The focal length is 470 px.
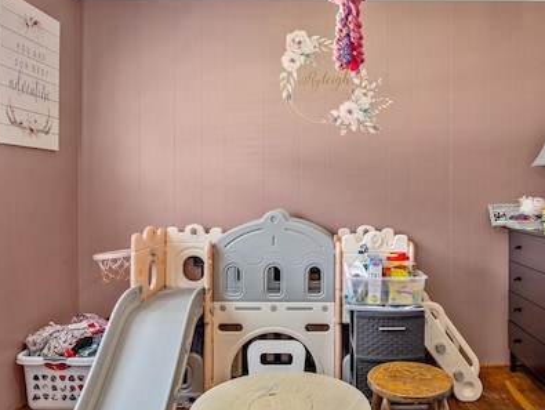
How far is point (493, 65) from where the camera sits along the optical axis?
3.03 meters

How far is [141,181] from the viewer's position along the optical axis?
10.8 ft

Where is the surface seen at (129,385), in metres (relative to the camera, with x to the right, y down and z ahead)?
(-0.64, 0.82, 2.31)

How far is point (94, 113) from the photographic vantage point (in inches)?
130

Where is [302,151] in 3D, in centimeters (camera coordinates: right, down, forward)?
(21, -37, 317)

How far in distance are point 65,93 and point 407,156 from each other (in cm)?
228

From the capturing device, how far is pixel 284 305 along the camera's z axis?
9.34 feet

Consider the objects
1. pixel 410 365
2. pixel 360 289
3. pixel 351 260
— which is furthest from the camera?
pixel 351 260

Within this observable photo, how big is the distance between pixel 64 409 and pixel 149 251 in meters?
0.94

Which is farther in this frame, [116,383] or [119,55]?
[119,55]

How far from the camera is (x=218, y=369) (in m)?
2.87

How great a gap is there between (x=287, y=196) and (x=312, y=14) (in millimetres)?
1247

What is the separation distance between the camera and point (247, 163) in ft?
10.5

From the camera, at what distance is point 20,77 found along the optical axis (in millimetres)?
2711

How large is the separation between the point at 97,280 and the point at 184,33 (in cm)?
176

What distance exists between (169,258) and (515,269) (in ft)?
7.32

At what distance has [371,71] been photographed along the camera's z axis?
309cm

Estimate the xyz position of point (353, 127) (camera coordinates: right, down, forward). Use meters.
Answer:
(0.55, -0.52, 3.11)

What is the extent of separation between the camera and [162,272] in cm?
307

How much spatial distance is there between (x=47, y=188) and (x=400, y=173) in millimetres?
2219

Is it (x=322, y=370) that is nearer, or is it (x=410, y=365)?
(x=410, y=365)

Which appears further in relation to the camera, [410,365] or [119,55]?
[119,55]

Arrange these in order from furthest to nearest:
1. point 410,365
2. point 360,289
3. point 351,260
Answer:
point 351,260 → point 360,289 → point 410,365
